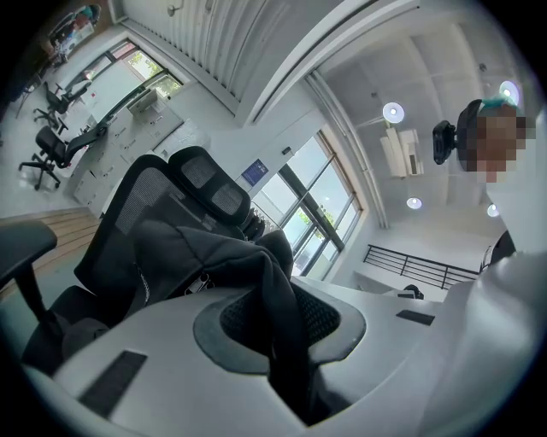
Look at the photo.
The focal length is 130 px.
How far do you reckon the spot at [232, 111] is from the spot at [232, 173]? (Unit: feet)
My estimate is 4 ft.
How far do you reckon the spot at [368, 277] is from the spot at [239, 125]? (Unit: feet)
My estimate is 19 ft.
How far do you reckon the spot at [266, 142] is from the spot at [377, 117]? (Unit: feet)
My estimate is 10 ft.
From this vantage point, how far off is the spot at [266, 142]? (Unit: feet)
It's about 8 ft away.
